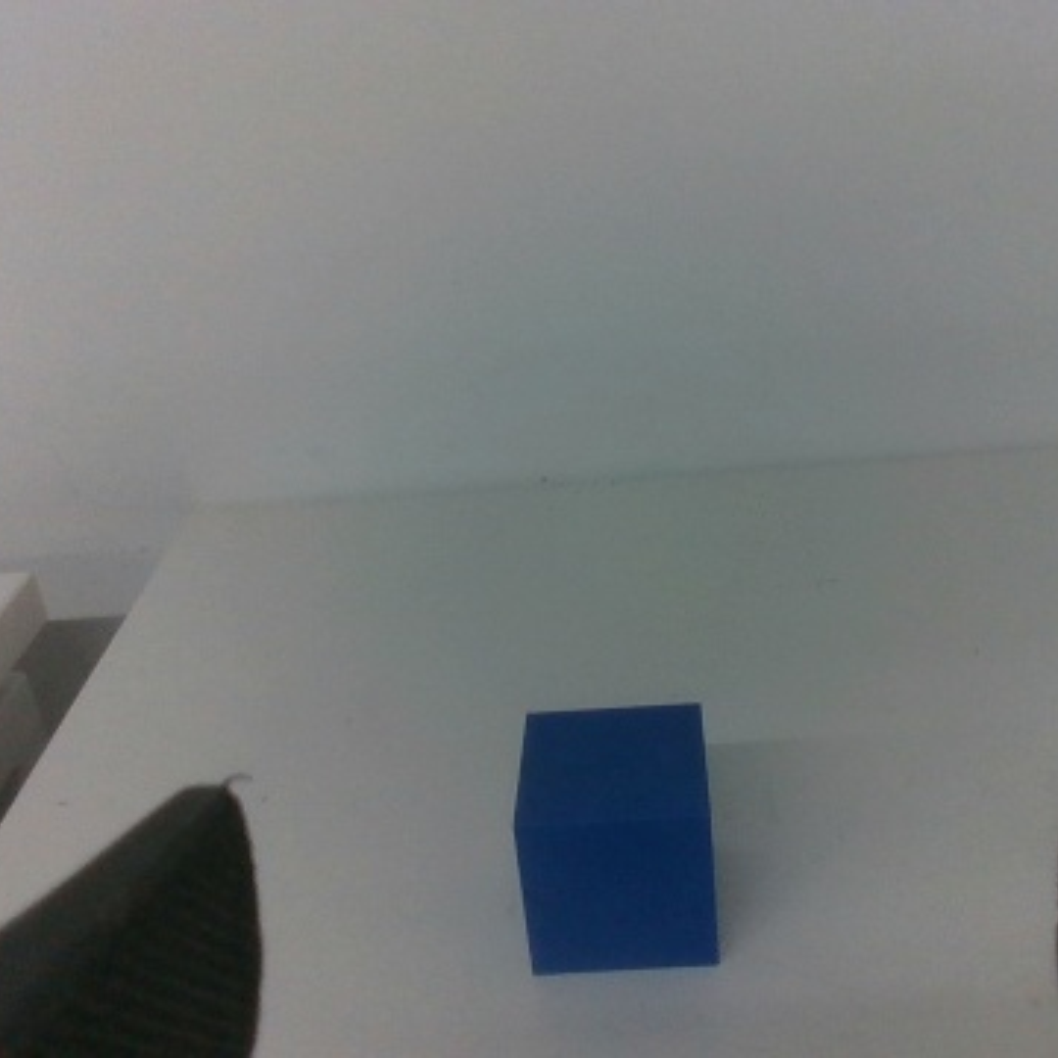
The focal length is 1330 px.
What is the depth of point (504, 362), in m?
0.609
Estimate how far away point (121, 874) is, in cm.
9.9
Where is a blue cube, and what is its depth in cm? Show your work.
Pixel: (609, 783)
Endpoints: (606, 709), (621, 967)
Span in pixels = sqrt((621 - 606)^2 + (967 - 709)^2) = 258 px
True span: about 6.9 cm
Distance from the camera = focal length * true span / span in pixels = 1330 * 6.9 / 258 = 35.6 cm
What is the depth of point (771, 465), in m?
0.633
